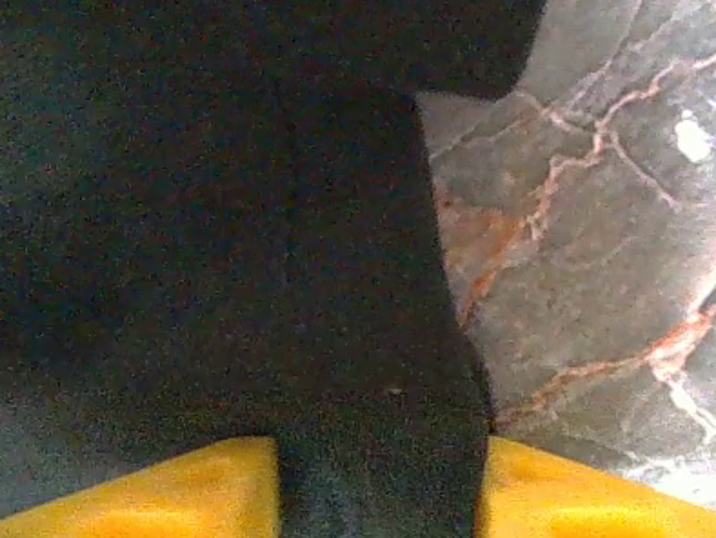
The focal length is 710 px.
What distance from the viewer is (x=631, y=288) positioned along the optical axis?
3.12 inches

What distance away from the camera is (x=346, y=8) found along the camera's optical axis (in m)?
0.066

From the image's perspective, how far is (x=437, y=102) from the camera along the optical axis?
70mm

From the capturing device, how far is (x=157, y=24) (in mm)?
71

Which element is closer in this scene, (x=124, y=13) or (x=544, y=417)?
(x=124, y=13)

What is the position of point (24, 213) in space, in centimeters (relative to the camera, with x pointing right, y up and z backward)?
(-4.0, 0.7, -8.4)

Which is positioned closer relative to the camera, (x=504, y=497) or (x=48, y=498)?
(x=504, y=497)

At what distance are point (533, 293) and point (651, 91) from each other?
26mm

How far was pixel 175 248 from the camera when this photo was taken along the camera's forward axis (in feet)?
0.280

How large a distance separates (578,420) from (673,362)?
0.014 m

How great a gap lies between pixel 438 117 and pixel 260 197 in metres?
0.022

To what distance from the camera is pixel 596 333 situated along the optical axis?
8.3 cm

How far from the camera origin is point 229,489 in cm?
7.7

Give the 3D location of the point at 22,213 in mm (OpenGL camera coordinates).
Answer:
(-40, 7, -84)

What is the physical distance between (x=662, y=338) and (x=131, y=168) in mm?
64

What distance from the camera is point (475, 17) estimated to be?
0.065m

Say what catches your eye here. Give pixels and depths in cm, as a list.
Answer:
- black cloth [140,135]: 7.8 cm

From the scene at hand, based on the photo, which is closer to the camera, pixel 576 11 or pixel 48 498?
pixel 576 11
